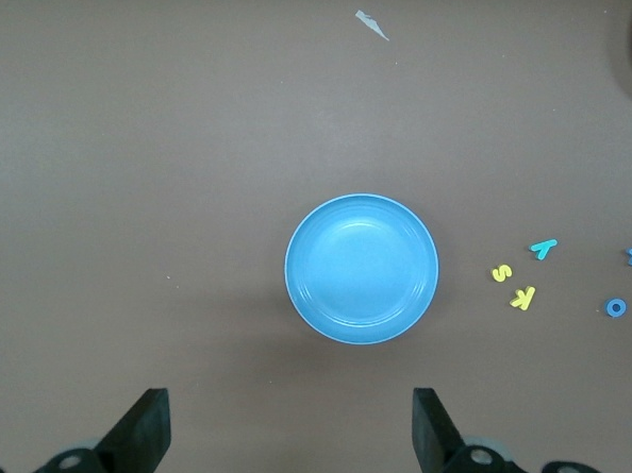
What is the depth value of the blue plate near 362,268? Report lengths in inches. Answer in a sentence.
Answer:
The distance from the camera to the blue plate near 362,268 comes out to 21.6 in.
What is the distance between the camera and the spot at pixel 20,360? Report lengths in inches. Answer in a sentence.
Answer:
From the viewpoint of this photo, the spot at pixel 20,360 is 22.8 in away.
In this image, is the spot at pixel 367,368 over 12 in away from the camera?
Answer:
yep
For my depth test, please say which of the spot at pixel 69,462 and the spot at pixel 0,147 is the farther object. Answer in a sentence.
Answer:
Given the spot at pixel 69,462 and the spot at pixel 0,147, the farther one from the lens is the spot at pixel 0,147.
